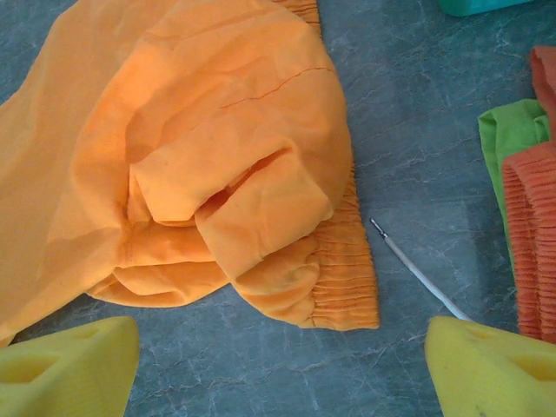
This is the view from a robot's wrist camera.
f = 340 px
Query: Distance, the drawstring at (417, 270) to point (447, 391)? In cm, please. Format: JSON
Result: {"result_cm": 15.0}
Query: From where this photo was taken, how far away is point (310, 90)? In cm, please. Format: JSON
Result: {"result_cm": 18.0}
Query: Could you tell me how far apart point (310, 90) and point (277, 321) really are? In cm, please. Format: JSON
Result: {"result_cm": 16.0}
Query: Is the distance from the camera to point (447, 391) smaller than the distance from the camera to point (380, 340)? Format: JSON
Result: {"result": true}
